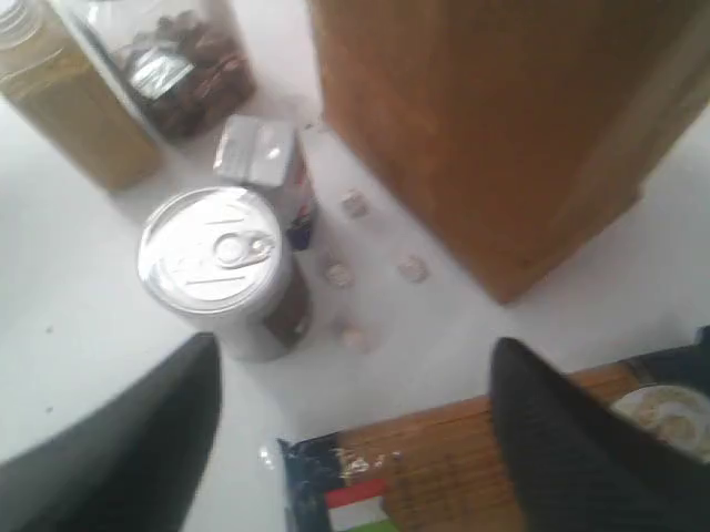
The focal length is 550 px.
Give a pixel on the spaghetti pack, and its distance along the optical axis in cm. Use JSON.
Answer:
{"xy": [444, 464], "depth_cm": 32.5}

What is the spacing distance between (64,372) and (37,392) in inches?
0.84

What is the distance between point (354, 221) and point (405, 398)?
14.0 cm

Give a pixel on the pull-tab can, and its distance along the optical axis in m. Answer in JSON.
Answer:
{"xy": [222, 261], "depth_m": 0.258}

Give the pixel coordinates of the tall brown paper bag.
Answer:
(499,123)

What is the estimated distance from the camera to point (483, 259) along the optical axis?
1.182ft

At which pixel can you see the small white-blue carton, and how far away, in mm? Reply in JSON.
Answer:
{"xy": [261, 154], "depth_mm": 320}

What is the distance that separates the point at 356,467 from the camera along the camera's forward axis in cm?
32.9

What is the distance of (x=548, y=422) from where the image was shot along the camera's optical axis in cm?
10.7

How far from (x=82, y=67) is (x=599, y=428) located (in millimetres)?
350

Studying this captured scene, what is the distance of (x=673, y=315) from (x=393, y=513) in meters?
0.231

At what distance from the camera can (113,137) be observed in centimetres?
39.3

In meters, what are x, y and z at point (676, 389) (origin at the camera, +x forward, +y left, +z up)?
(0.319, -0.186, -0.086)

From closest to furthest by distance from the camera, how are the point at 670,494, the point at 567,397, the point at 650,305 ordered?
1. the point at 670,494
2. the point at 567,397
3. the point at 650,305

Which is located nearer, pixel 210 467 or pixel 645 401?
pixel 645 401

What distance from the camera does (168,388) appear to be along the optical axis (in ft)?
0.351

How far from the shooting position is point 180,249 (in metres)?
0.260

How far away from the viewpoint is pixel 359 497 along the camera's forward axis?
1.044ft

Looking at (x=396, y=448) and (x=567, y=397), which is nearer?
(x=567, y=397)

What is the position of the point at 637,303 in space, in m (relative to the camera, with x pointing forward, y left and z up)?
(0.382, -0.196, -0.043)

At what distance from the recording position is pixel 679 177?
0.426 metres
